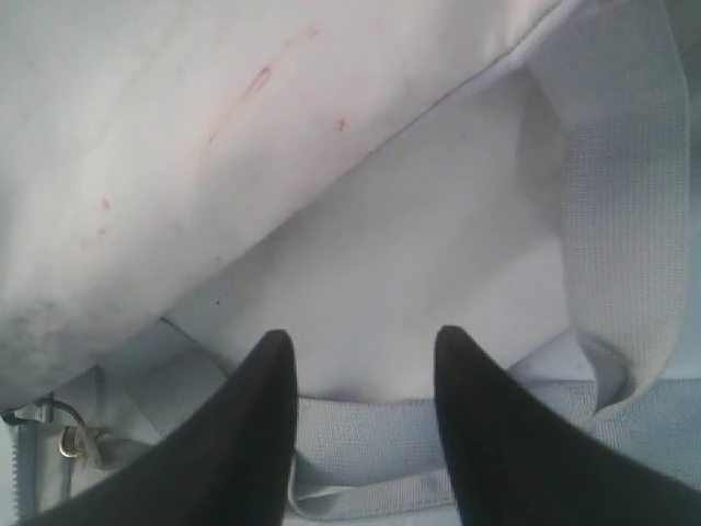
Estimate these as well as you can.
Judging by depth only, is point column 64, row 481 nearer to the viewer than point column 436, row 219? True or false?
False.

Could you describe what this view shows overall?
This is a close view of pale, whitish material with grey woven bands running along the right side and the bottom. There are some reddish marks on the upper left part, and a small bit of metal hardware at the lower left. Two dark gripper fingers reach in from the bottom edge.

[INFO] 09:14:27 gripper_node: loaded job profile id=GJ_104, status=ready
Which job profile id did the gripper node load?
GJ_104

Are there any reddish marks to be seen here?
Yes, a few.

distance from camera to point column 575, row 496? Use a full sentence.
The scene depth at point column 575, row 496 is 6.0cm.

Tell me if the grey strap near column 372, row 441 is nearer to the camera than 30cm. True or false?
True.

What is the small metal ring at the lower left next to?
It is next to a thin dark cord or pull and some grey fabric.

